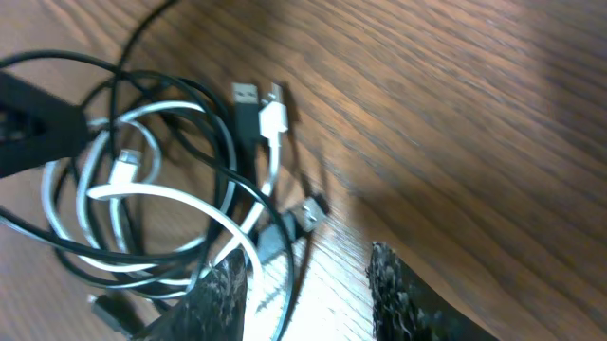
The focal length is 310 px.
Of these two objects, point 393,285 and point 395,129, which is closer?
point 393,285

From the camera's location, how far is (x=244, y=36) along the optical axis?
0.18 metres

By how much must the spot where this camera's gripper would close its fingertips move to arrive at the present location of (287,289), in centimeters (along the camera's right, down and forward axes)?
(-0.6, 2.2, 5.1)

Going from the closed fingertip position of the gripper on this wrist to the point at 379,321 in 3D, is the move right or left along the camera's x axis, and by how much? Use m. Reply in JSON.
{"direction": "right", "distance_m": 0.023}

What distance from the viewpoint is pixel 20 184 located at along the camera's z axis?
225mm

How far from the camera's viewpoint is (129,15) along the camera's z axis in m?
0.22

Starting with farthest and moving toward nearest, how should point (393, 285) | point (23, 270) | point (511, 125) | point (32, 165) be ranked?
point (23, 270) → point (511, 125) → point (32, 165) → point (393, 285)

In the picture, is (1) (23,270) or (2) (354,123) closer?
(2) (354,123)

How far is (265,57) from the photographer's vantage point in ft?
0.58

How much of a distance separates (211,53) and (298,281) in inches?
5.64

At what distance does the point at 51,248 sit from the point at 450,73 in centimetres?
26.5

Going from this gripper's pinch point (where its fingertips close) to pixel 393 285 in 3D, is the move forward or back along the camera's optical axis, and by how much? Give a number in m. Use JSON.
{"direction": "back", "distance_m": 0.020}

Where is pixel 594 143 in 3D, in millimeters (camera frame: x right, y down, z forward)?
(118, -10, 122)

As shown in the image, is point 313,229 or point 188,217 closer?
point 313,229

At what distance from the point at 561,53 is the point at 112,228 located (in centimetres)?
25.3

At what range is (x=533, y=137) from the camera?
129 mm

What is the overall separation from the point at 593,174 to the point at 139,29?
0.861 feet

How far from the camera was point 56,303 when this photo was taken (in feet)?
0.64

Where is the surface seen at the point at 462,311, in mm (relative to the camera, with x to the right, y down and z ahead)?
(67, 59, 127)

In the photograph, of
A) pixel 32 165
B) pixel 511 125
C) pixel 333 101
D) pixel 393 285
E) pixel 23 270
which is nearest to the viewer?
pixel 393 285

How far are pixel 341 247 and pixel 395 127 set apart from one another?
0.207ft

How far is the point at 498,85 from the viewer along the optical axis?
0.448ft

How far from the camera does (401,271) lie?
0.251 feet

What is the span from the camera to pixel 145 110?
180 millimetres

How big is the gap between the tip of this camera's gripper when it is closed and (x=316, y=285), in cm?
5.7

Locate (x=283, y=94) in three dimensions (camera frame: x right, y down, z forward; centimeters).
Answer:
(-1.0, -4.1, 16.9)

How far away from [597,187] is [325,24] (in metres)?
0.14
